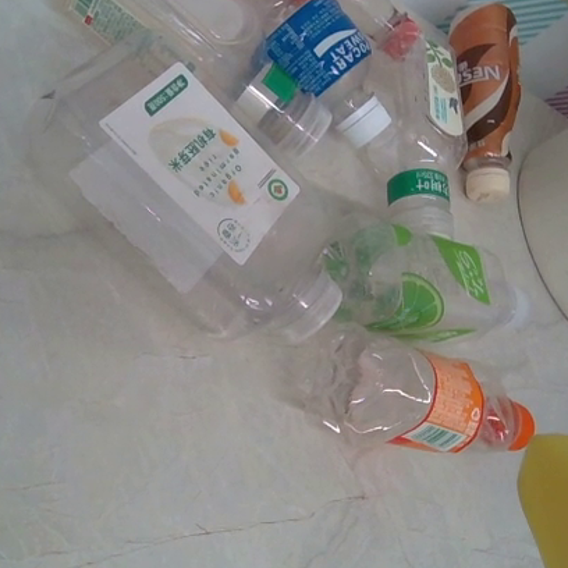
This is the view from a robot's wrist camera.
- Is the target, the orange-label bottle seen at (429, 404), left or right of where the fingers are?
- Confirmed: right.
- What left-right shift would put the TCP in line with the big white-label bottle seen at (208, 183)?
- Just about 0.015 m left.
- Determine whether the green-label bottle seen at (429, 286) is within 0.1 m of the end-effector fingertips.
- No.
- Is the brown bottle seen at (486, 56) left or right of the robot hand?
- The brown bottle seen at (486, 56)? right.
- How far forward, along the gripper's axis, is the orange-label bottle seen at (429, 404) from the tips of the jaws?
- 0.136 m ahead.
